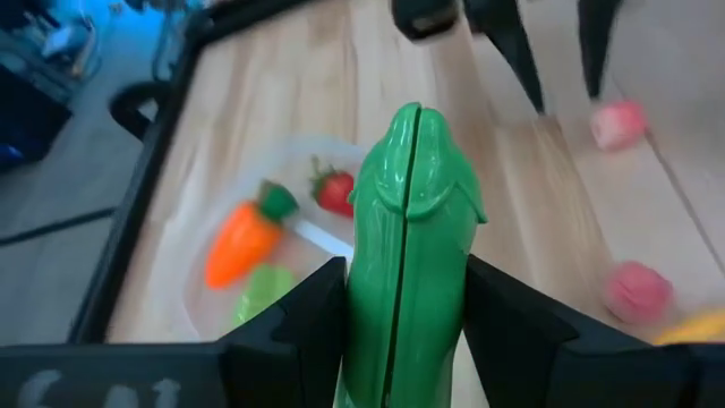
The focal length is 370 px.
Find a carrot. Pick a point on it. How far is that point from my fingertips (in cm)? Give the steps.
Where the fingertips would meet: at (400, 272), depth ≈ 11.0 cm
Carrot: at (250, 236), depth ≈ 26.7 cm
Ahead = object depth − fingertip depth = 26.7 − 11.0 = 15.7 cm
Right of the fingertips ≈ -9.4 cm
Down from the fingertips ≈ 0.1 cm
Total distance = √(ahead² + right² + down²) = √(15.7² + (-9.4)² + 0.1²) = 18.3 cm
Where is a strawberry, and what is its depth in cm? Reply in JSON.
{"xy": [333, 181], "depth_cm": 26.4}
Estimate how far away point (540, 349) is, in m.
0.062
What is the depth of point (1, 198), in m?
2.487
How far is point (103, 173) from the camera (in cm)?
213.8
